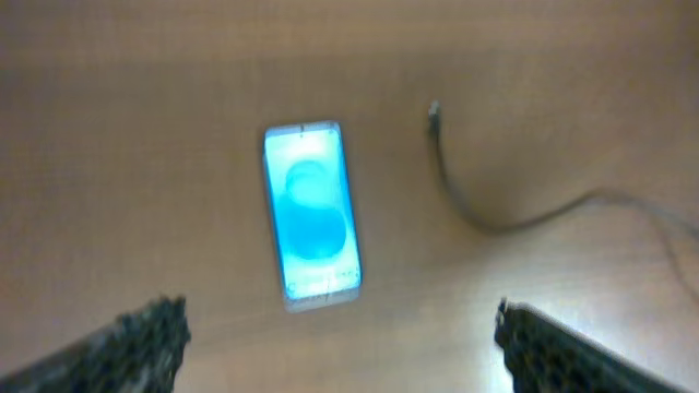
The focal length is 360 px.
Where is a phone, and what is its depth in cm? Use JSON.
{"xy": [311, 214], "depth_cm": 34.5}
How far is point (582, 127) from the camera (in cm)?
41.2
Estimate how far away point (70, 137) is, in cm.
31.6
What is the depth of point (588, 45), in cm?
42.0
